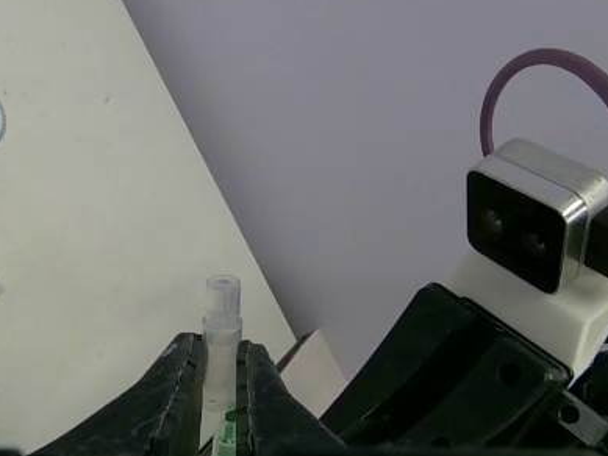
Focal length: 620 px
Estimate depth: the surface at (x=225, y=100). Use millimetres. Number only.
750
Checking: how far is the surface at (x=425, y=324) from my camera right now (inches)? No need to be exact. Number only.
9
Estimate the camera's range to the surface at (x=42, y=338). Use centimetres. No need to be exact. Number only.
42
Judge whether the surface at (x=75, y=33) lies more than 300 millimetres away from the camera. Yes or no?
yes
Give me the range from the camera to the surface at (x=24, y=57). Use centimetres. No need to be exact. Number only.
53
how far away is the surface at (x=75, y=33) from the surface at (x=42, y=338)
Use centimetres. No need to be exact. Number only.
34
